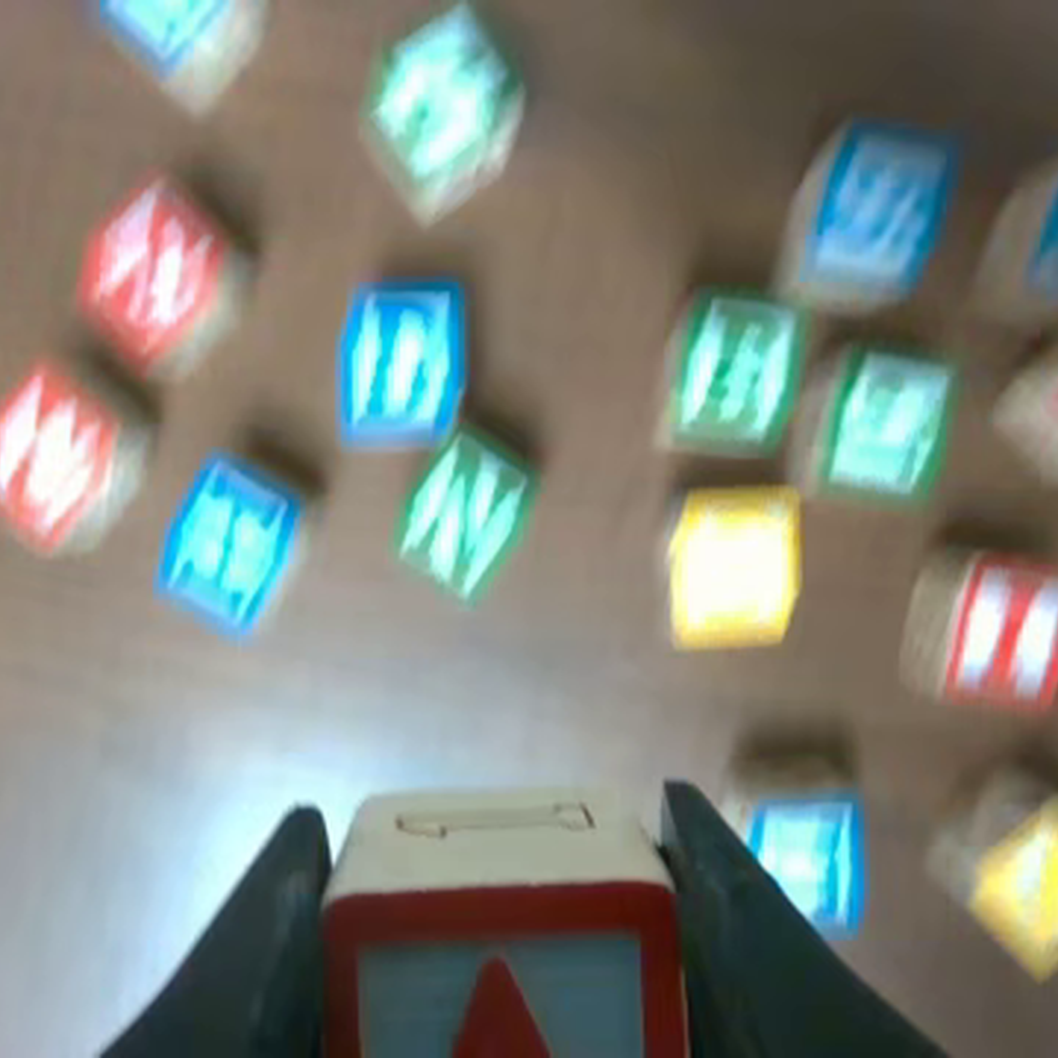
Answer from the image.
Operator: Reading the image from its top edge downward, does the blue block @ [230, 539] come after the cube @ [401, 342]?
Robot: Yes.
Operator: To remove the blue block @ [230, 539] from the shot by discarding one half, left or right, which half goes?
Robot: Left.
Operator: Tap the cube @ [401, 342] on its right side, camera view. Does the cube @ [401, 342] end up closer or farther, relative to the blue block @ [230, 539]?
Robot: Closer.
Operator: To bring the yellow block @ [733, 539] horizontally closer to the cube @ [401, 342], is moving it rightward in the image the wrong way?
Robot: Yes.
